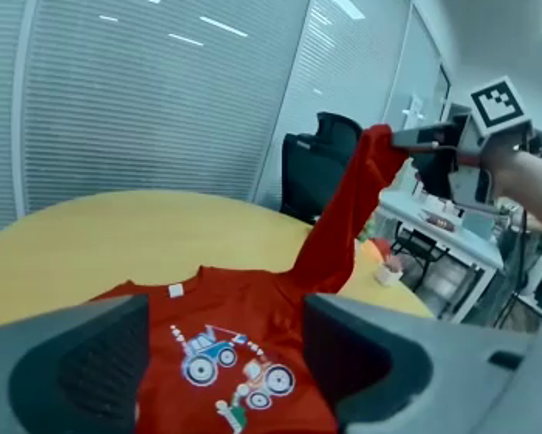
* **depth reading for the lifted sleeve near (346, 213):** 362 millimetres
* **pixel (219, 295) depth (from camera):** 394 millimetres
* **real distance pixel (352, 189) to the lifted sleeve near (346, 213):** 37 millimetres
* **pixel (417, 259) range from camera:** 2209 millimetres
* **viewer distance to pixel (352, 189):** 351 millimetres
